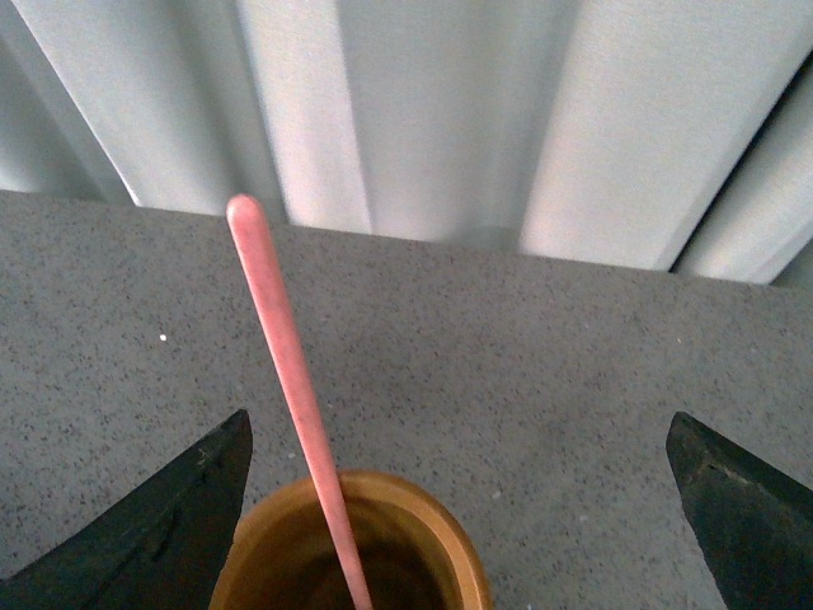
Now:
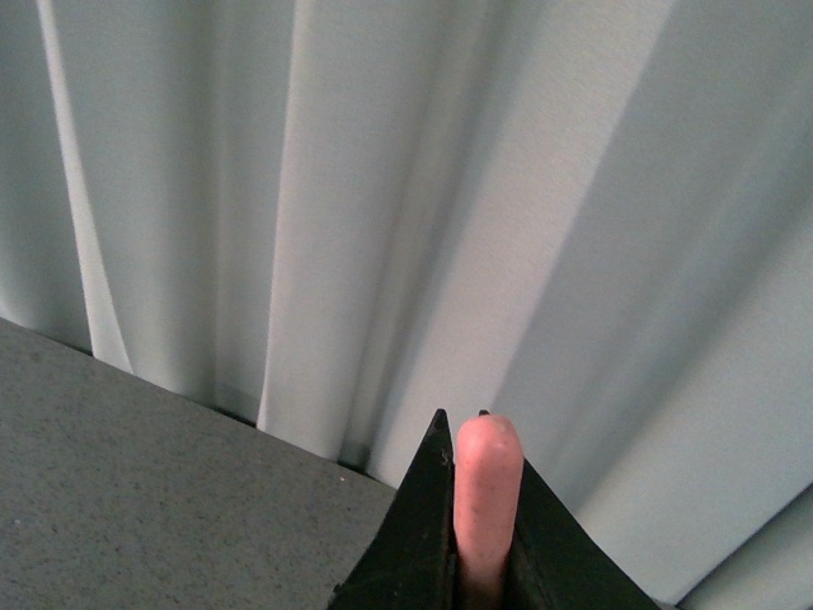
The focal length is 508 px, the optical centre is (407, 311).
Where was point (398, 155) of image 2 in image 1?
out of view
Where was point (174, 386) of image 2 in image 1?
[28, 189]
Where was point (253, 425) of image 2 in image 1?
[134, 206]
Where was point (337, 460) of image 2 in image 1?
hidden
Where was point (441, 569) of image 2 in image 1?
on the gripper
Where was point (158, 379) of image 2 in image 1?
[2, 184]
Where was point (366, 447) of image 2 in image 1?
[268, 194]
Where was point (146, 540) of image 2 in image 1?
[17, 342]
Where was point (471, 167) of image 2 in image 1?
out of view
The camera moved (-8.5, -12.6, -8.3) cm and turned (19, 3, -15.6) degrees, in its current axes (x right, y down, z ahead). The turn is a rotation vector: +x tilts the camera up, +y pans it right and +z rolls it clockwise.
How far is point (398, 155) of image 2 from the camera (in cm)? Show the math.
In image 1: out of view, so can't triangulate
Estimated depth ~ 31.5 cm
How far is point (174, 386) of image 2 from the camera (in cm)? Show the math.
In image 1: (28, 189)
Lens distortion: small
Corrected for the turn = (28, 189) rotated by (-19, -3, 15.6) degrees = (32, 258)
Parallax in x = 32 - 174 = -142 px
Pixels from centre = 32 - 407 = -375 px
Depth = (focal length * move right - pixels from centre * move ahead) / parallax = (508 * (-8.5) - (-375) * (-8.3)) / (-142) = (-4318 - 3112.5) / (-142) = -7430.5 / (-142) = 52.3 cm
